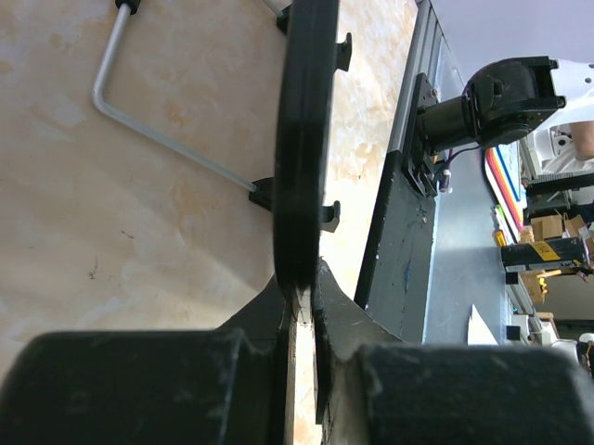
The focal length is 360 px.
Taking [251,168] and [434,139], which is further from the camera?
[434,139]

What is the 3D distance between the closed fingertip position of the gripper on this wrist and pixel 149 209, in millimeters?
89

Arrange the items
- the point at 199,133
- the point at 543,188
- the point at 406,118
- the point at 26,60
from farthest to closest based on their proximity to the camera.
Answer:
the point at 543,188 > the point at 406,118 > the point at 199,133 > the point at 26,60

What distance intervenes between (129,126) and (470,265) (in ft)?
1.814

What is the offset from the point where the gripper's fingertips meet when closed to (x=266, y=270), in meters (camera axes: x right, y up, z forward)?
(-0.024, -0.012, 0.090)

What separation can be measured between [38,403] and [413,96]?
0.514 meters

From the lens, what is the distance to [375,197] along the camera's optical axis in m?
0.373

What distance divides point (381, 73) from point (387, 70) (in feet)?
0.074

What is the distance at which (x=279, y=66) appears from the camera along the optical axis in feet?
0.927

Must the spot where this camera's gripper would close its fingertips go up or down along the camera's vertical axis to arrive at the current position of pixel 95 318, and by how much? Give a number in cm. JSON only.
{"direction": "down", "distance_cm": 2.2}

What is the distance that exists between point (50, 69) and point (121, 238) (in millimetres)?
80

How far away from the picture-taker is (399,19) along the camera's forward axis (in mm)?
511

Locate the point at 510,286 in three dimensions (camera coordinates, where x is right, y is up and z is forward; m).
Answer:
(0.448, -0.135, 0.773)

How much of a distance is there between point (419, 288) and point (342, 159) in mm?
182

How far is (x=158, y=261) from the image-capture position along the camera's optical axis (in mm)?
182

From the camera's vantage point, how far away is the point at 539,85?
38.0 centimetres

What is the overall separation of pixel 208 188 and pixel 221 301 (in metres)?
0.066

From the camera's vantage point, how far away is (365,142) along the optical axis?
0.373m

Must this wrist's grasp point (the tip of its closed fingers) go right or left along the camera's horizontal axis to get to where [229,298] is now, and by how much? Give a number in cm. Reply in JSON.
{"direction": "left", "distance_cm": 4.3}

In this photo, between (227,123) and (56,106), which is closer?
(56,106)

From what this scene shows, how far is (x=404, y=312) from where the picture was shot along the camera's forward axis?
1.231 ft

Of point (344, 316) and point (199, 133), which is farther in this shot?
point (199, 133)

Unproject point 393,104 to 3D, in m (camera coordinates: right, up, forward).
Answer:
(0.114, 0.147, 0.447)

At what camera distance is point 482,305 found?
602 mm

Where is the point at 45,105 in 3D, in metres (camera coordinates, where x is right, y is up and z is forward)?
(-0.110, 0.051, 0.154)

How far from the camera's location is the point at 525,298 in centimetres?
79.4

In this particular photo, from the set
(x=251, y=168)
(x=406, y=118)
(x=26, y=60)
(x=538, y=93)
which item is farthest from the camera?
(x=406, y=118)
